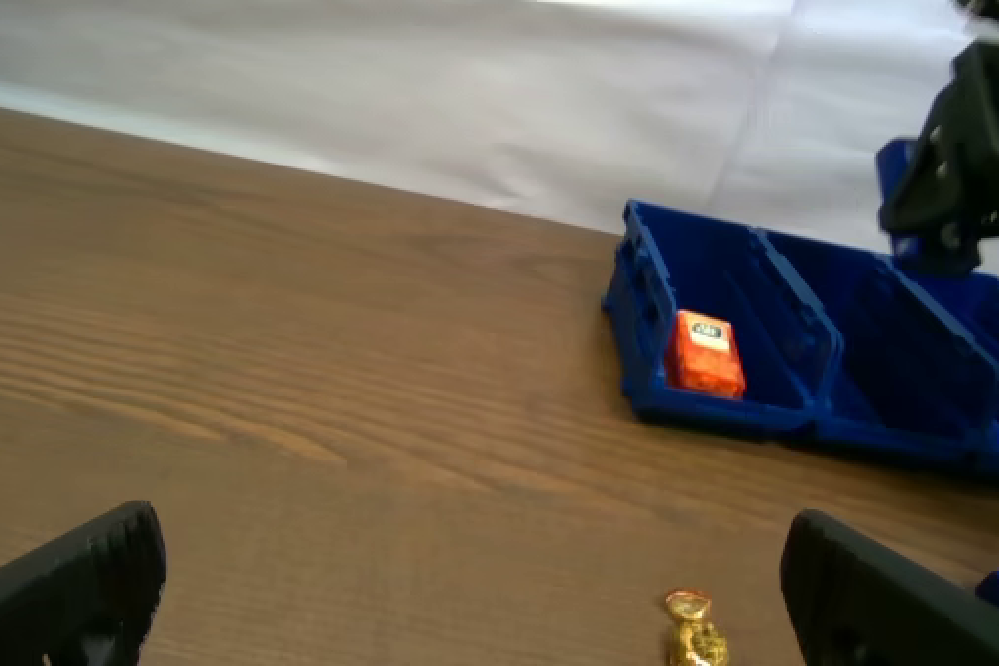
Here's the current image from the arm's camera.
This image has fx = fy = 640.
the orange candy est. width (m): 0.042
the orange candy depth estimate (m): 0.376
